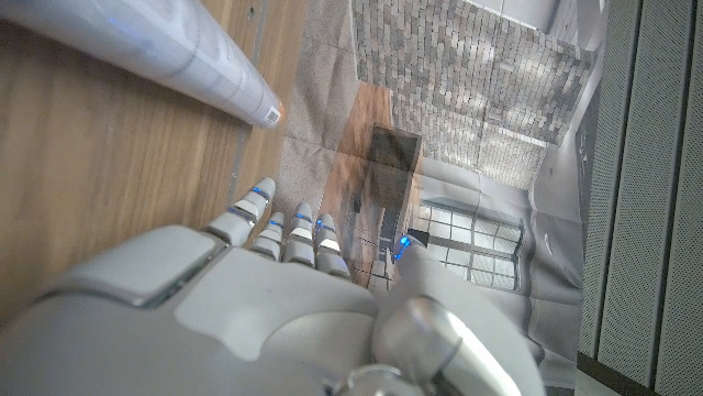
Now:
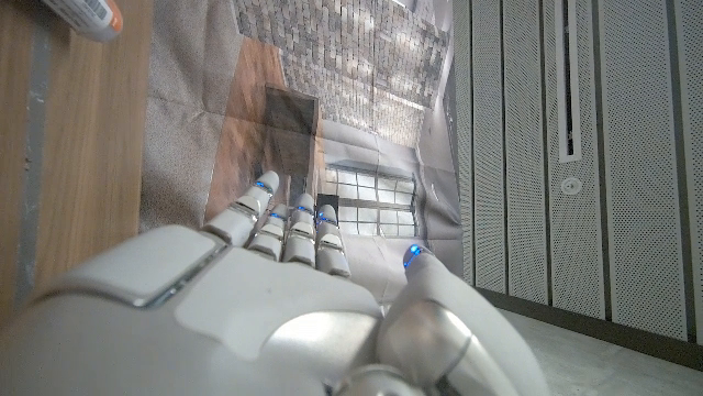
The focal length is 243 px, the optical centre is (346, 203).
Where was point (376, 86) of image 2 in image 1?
[487, 121]
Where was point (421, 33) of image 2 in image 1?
[554, 57]
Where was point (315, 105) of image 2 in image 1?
[418, 142]
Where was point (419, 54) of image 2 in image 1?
[548, 82]
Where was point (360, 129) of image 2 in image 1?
[462, 167]
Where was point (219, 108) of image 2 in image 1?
[333, 145]
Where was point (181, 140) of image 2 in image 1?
[302, 171]
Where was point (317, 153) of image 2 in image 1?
[414, 189]
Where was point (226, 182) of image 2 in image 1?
[330, 209]
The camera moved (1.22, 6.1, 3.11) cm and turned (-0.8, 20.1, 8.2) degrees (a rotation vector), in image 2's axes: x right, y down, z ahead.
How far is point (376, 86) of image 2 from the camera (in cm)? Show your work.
Same point in image 1: (487, 121)
Lens distortion: small, but non-square pixels can throw off triangulation
Depth: about 66.8 cm
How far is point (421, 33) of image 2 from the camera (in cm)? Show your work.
Same point in image 1: (554, 57)
Lens distortion: small, but non-square pixels can throw off triangulation
Depth: about 76.9 cm
